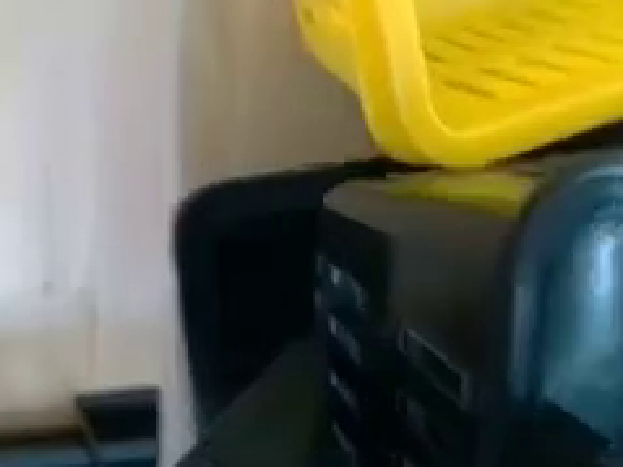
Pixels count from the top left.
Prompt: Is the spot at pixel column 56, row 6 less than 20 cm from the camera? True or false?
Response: false

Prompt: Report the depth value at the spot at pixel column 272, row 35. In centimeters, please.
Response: about 30.4 cm

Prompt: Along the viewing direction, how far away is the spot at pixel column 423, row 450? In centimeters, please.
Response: about 9.4 cm

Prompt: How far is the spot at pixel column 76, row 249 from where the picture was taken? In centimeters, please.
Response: about 29.3 cm

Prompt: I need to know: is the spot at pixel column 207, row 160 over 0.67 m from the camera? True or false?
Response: false

